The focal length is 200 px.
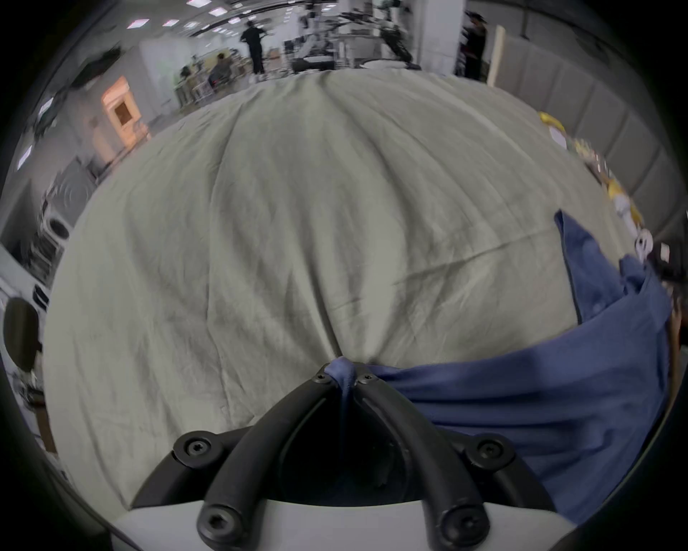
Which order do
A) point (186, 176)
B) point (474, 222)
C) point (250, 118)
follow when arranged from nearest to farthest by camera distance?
point (474, 222) → point (186, 176) → point (250, 118)

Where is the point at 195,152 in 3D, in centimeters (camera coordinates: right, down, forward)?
(-22.5, -18.7, 21.7)

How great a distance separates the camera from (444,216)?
0.446 feet

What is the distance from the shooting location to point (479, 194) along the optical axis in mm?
147

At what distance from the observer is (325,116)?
0.727 feet

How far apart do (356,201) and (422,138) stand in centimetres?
14.0

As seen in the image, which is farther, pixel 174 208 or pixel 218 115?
pixel 218 115

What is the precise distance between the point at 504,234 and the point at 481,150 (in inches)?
5.55

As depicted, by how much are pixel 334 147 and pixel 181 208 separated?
0.168 m

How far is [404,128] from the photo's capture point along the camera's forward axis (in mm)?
201

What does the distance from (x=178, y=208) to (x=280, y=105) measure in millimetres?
266

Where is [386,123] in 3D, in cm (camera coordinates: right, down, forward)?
(5.3, -19.3, 20.8)

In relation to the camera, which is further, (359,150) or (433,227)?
(359,150)

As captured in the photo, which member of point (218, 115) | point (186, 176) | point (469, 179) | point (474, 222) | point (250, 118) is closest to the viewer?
point (474, 222)

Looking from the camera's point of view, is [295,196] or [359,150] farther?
[359,150]

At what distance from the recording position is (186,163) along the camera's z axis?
0.678ft

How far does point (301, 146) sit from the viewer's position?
7.25 inches

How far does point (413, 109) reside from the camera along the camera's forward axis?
0.237m

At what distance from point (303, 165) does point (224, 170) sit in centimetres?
9.4

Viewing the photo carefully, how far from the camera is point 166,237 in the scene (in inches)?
5.61

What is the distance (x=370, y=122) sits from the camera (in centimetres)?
20.9

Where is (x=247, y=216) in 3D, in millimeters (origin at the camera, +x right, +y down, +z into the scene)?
(-76, -47, 144)

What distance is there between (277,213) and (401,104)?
0.297m
